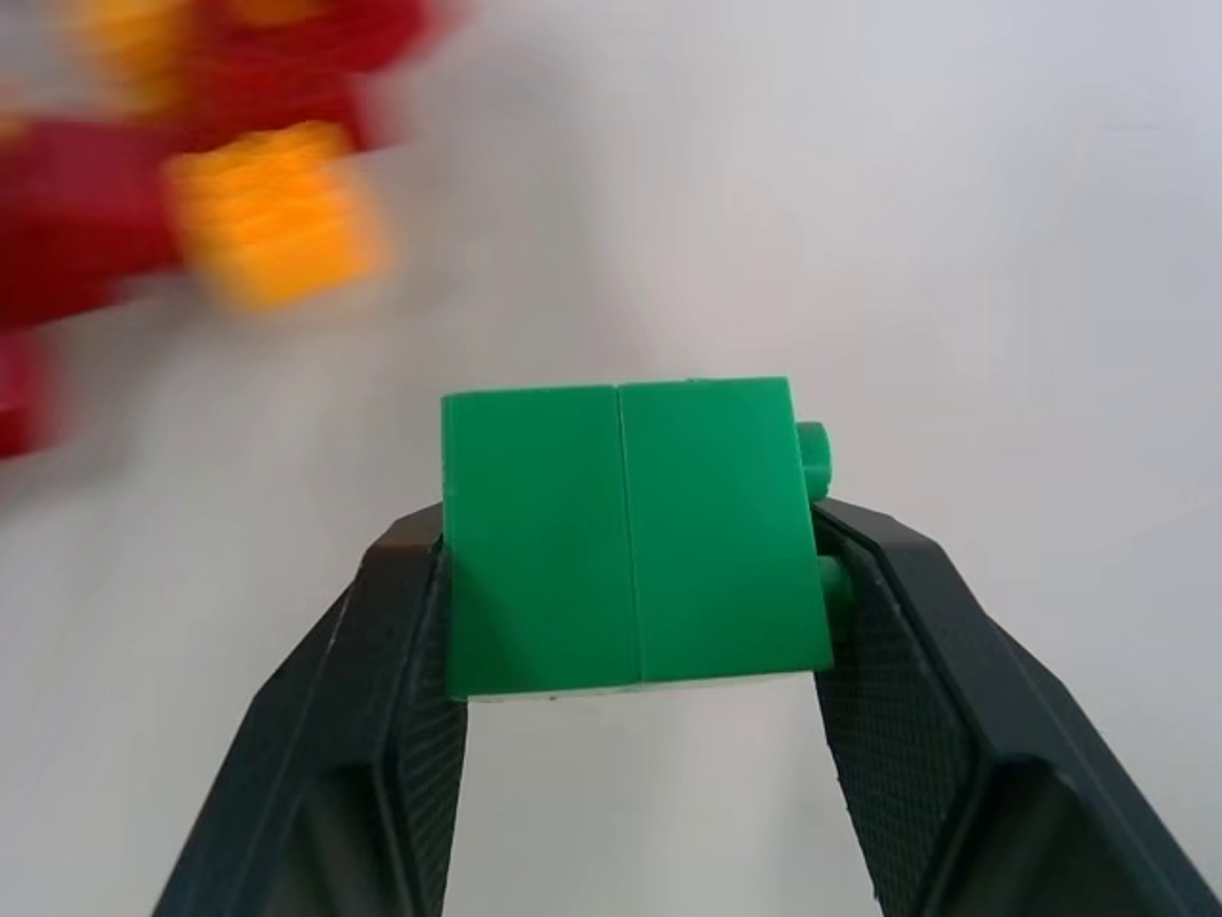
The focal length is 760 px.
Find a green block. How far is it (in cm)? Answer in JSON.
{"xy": [718, 511], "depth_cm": 8.1}
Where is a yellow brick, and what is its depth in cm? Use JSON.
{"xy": [277, 228], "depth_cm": 14.9}
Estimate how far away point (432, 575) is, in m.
0.074
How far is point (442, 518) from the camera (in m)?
0.087
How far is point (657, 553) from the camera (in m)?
0.080
